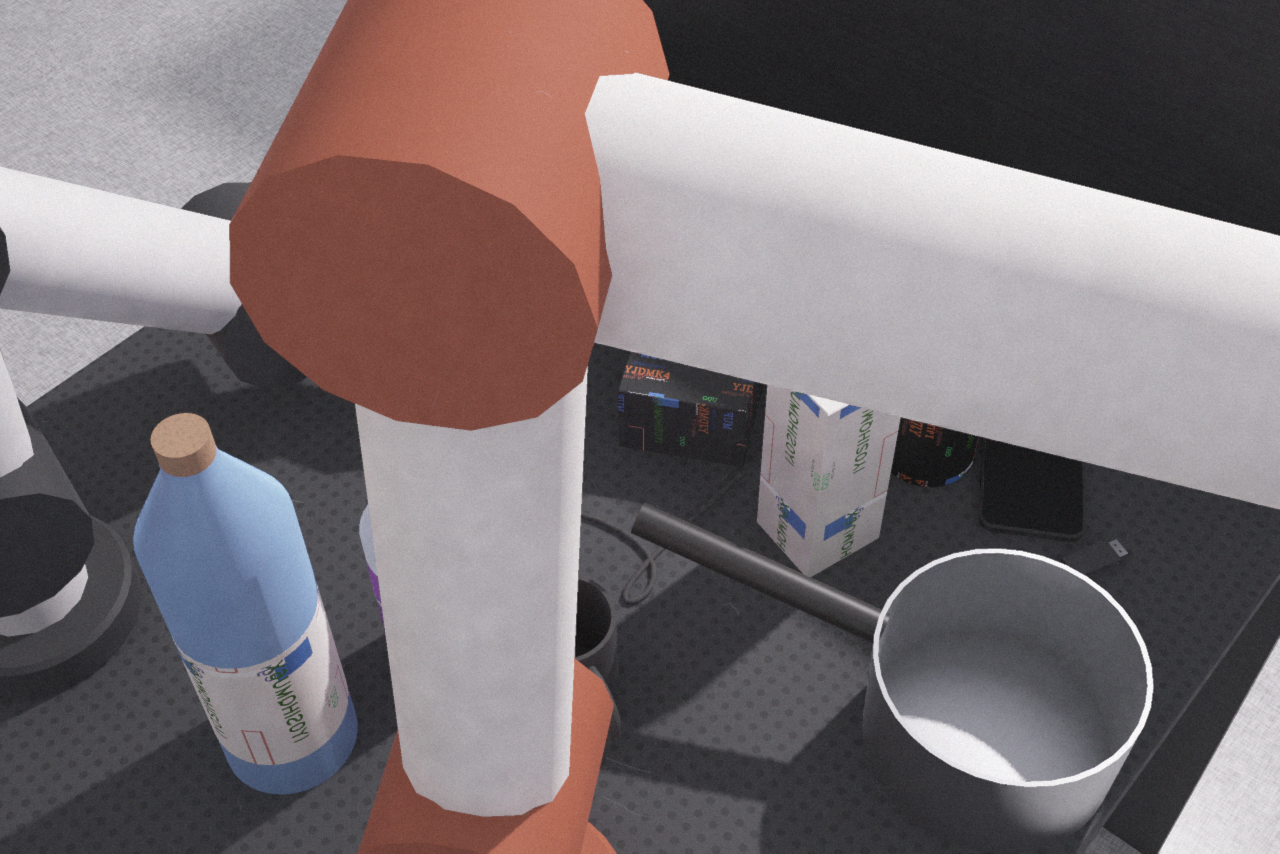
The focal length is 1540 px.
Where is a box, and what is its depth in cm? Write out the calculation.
Position in the image: (823, 476)
Edges: (760, 475), (885, 498)
Apparent span = sqrt((885 - 760)^2 + (498 - 475)^2) = 127 px
True span ≈ 8.9 cm
Depth = focal length * true span / apparent span = 1540 * 8.9 / 127 = 107.9 cm
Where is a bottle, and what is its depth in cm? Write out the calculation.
Position in the image: (244, 611)
Edges: (170, 633), (312, 570)
Apparent span = sqrt((312 - 170)^2 + (633 - 570)^2) = 155 px
True span ≈ 8.6 cm
Depth = focal length * true span / apparent span = 1540 * 8.6 / 155 = 85.4 cm
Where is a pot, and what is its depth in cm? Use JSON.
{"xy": [974, 684], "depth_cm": 104.4}
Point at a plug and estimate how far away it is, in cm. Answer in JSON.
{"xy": [1095, 558], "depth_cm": 110.3}
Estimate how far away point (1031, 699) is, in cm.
103.6
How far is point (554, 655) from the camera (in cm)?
64.9
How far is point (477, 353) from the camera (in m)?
0.451
